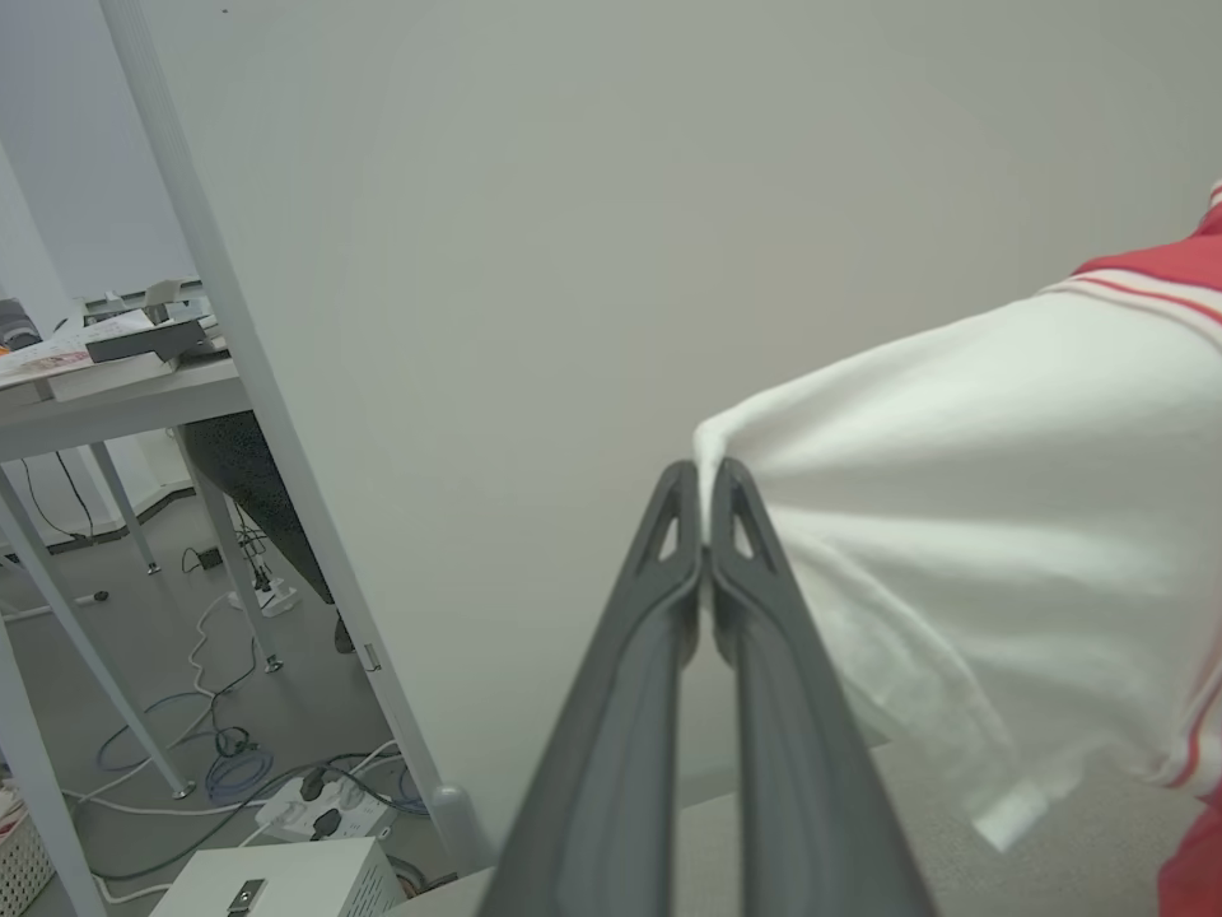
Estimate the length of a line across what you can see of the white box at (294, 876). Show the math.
Physical span ~ 27.2 cm
Edge pixels: (177, 876), (396, 876)
Span in the image = 396 - 177 = 219 px
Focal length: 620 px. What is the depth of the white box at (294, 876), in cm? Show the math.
Depth = focal length * physical span / span in the image = 620 * 27.2 / 219 = 77.0 cm
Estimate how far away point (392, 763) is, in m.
1.058
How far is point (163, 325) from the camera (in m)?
0.623
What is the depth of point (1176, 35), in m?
0.541
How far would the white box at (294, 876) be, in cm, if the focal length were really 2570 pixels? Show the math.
Depth = focal length * physical span / span in the image = 2570 * 27.2 / 219 = 319.2 cm
